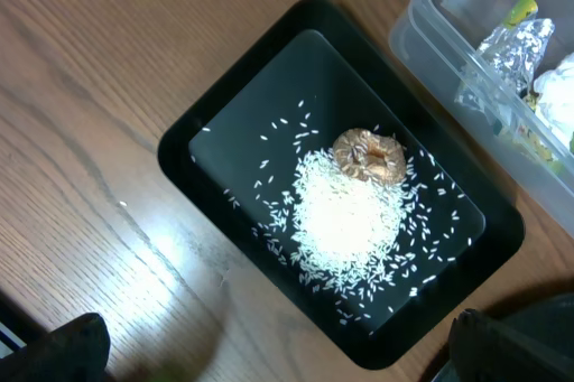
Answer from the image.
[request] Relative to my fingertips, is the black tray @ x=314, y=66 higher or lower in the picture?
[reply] higher
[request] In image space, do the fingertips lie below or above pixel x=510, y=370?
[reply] above
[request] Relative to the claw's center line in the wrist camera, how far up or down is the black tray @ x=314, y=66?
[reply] up: 1.5 inches
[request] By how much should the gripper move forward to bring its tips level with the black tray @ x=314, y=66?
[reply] approximately 10.4 inches
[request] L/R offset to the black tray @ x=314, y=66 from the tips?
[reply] right: 1.2 inches
